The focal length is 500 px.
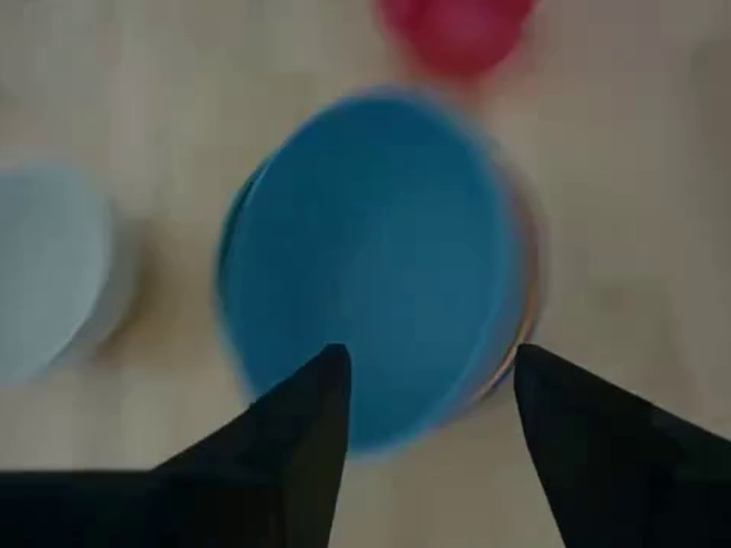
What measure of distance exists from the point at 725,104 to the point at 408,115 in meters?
0.248

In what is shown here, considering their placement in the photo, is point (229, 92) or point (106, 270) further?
point (229, 92)

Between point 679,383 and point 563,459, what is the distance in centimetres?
26.3

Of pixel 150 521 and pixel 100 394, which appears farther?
pixel 100 394

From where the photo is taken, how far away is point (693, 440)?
0.062 meters

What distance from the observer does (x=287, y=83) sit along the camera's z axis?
0.404m

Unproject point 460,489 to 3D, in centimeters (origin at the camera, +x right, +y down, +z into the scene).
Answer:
(6.0, 13.6, 30.7)

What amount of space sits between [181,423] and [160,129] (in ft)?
0.792

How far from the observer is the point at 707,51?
32.6 cm

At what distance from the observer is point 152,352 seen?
0.382 meters

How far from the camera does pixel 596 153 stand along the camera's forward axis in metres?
0.330

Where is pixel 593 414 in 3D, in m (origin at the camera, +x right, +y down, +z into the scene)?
(0.034, 0.021, 0.071)

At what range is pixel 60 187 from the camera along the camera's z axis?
0.357 m

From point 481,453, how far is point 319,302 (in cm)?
15.2

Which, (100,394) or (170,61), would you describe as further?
(170,61)

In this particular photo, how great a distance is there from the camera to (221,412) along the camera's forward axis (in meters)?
0.358

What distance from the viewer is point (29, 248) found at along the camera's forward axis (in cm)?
39.4

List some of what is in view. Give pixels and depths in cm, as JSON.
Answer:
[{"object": "blue bowl", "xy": [377, 267], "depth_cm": 24.2}]
